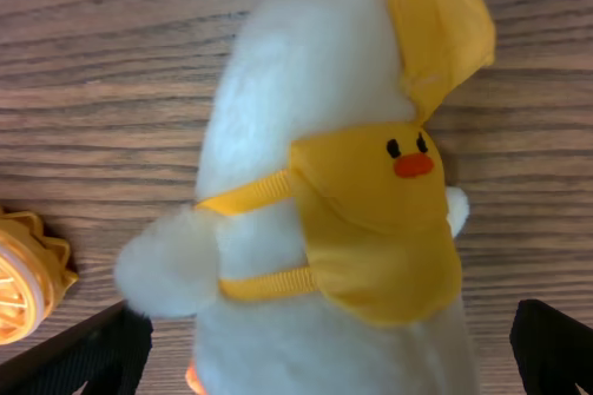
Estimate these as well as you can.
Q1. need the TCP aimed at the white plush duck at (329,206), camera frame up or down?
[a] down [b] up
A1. b

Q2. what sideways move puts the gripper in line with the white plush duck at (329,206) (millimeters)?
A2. Right: 1 millimeter

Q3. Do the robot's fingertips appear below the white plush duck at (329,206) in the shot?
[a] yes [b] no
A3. a

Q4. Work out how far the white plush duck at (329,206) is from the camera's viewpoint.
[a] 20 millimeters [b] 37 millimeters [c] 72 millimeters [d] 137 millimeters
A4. c

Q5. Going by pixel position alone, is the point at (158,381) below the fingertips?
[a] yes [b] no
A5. a

